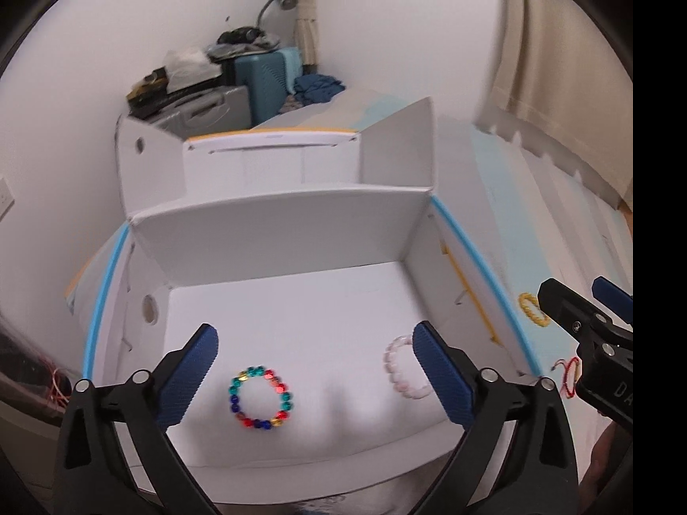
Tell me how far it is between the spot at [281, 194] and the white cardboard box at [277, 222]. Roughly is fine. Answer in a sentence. distance from the spot at [281, 194] to the white cardboard box at [277, 222] is roughly 3 cm
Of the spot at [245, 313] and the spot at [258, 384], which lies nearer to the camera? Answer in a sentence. Of the spot at [258, 384] and the spot at [245, 313], the one nearer the lens is the spot at [258, 384].
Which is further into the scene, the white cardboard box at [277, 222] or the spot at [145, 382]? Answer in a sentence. Seen from the camera, of the white cardboard box at [277, 222] and the spot at [145, 382] the further one is the white cardboard box at [277, 222].
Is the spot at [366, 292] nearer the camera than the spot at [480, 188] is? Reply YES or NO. YES
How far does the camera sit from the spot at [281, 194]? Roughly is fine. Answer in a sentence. From where the picture was taken, the spot at [281, 194] is about 23 cm away.
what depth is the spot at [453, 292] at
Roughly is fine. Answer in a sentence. The camera depth at the spot at [453, 292] is 23 cm.
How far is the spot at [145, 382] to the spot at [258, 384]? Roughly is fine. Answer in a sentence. A straight line from the spot at [145, 382] to the spot at [258, 384] would be 18 cm long.
